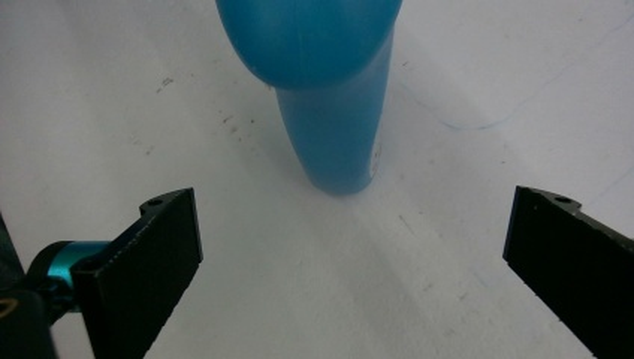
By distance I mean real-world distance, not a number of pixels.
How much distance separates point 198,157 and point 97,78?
122 mm

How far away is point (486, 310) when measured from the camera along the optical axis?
188mm

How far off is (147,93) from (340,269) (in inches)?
8.05

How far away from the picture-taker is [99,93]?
0.874ft

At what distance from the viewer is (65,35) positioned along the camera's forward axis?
28.8cm

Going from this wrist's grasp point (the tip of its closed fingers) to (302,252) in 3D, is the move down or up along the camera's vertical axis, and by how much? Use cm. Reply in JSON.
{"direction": "down", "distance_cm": 4.1}

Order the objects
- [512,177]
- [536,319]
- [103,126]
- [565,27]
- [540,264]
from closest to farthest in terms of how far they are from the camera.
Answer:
[540,264], [536,319], [512,177], [565,27], [103,126]

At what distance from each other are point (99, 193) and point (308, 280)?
17.1 centimetres

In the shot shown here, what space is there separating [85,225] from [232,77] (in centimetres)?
15.5

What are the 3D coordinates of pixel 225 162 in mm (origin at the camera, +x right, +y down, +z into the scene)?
(-66, -12, 236)

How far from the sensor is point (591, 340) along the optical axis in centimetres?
7.0

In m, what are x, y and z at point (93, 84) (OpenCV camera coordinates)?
(-0.186, -0.079, 0.269)

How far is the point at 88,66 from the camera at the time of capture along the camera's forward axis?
10.82 inches

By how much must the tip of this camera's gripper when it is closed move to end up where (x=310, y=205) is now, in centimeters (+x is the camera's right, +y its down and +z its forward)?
(-1.3, 1.1, 10.6)

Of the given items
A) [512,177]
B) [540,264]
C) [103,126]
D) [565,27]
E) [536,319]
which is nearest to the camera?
[540,264]

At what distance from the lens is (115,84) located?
26.7cm

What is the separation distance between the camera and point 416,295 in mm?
196

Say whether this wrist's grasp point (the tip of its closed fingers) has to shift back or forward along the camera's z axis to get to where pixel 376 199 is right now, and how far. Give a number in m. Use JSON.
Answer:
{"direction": "forward", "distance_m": 0.101}

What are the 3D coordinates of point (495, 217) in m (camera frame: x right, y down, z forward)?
(0.111, 0.024, 0.201)

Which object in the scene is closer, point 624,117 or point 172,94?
point 624,117

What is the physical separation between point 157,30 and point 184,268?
0.259 meters

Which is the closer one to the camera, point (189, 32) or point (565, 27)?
point (565, 27)

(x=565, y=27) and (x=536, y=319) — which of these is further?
(x=565, y=27)

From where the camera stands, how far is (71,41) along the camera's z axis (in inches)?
11.22

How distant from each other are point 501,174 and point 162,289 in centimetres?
20.5

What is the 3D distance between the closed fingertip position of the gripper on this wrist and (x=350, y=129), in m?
0.051

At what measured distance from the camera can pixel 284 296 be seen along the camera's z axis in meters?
0.206
